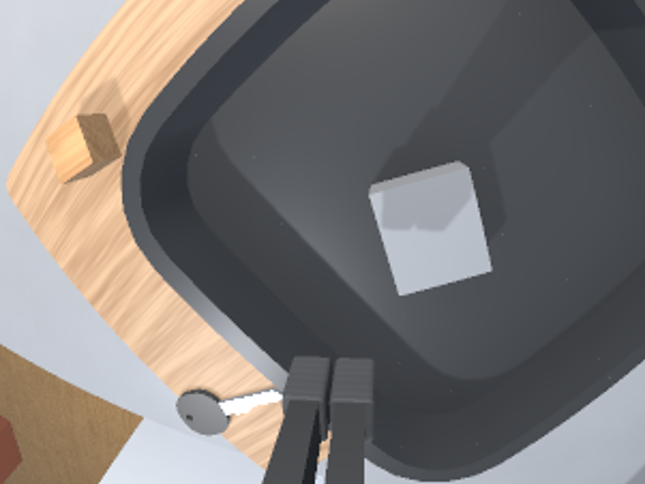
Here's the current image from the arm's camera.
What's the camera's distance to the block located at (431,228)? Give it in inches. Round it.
5 inches
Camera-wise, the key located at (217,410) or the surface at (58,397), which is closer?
the key located at (217,410)
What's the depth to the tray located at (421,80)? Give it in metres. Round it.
0.14 metres
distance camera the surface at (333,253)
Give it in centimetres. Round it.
16 centimetres
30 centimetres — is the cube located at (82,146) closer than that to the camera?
yes
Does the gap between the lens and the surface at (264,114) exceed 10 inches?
no
